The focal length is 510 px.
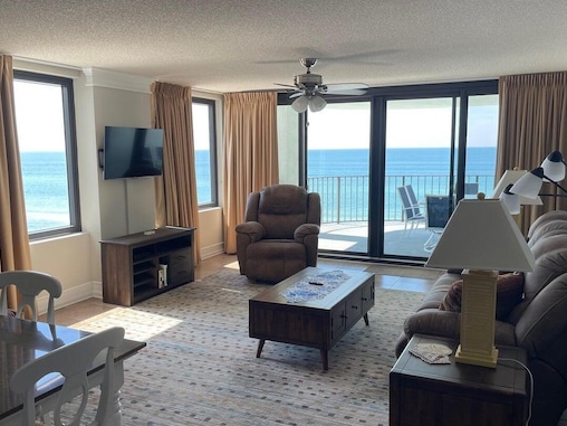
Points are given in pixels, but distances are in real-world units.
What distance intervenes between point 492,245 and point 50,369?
171 centimetres

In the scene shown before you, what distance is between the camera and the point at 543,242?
347 centimetres

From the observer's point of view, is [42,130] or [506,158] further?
[506,158]

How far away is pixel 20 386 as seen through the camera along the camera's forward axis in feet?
4.74

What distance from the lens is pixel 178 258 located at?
232 inches

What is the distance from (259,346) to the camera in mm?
3839

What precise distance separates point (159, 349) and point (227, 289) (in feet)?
5.92

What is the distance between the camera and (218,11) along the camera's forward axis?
3.11 meters

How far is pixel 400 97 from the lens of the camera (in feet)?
22.3

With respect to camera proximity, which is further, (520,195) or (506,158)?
(506,158)

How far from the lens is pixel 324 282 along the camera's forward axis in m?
4.34

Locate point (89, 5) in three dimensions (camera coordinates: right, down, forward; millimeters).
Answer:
(-1106, -1185, 2929)

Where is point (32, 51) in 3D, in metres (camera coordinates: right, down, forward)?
(-2.12, -1.36, 4.32)

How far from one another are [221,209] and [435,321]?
539 centimetres

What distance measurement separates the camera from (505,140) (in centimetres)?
610

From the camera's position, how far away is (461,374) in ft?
7.28

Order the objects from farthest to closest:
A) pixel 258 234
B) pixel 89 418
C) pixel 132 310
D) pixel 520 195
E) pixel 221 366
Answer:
pixel 258 234 > pixel 132 310 > pixel 221 366 > pixel 89 418 > pixel 520 195

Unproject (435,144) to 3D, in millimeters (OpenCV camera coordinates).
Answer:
(1993, -890, 6765)

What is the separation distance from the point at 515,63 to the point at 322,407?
13.1 feet

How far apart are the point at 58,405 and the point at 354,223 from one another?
6.47 meters

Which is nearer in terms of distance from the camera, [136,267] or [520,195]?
[520,195]

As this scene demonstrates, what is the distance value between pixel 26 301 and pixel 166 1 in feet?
5.87

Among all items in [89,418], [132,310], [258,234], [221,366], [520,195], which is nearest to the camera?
[520,195]
